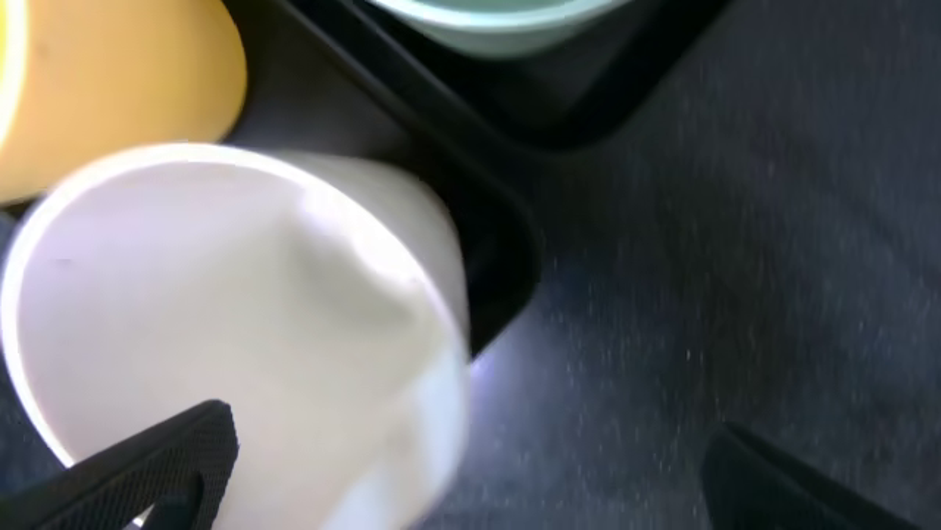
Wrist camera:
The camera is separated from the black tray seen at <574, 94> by 15 cm.
